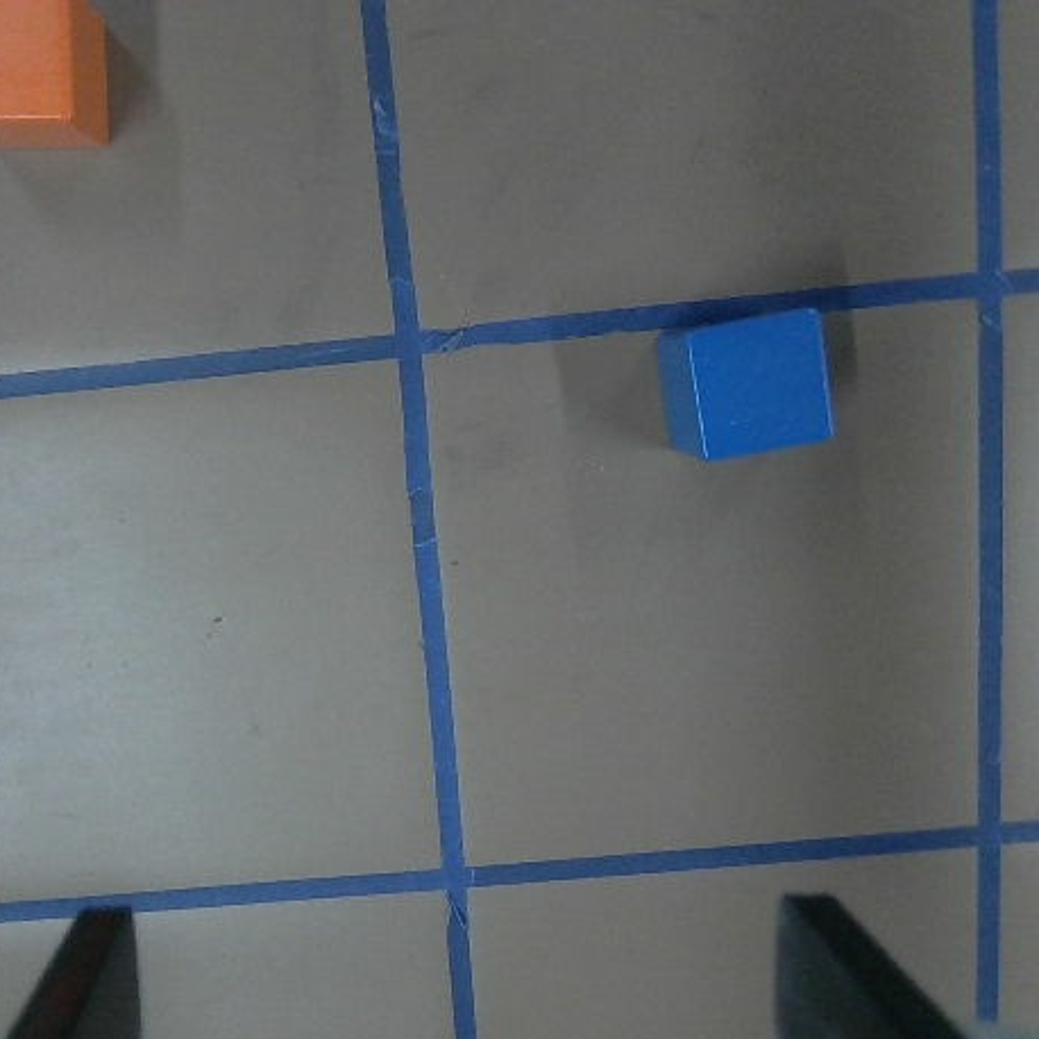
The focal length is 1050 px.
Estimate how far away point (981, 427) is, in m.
0.44
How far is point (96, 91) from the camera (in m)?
0.41
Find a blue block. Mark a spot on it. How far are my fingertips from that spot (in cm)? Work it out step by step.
Where the fingertips would meet: at (452, 931), depth ≈ 16.0 cm
Blue block: at (742, 384), depth ≈ 38.7 cm
Ahead = object depth − fingertip depth = 38.7 − 16.0 = 22.7 cm
Right of the fingertips ≈ 12.3 cm
Down from the fingertips ≈ -11.6 cm
Total distance = √(ahead² + right² + down²) = √(22.7² + 12.3² + (-11.6)²) = 28.3 cm
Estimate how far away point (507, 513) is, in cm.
44.8
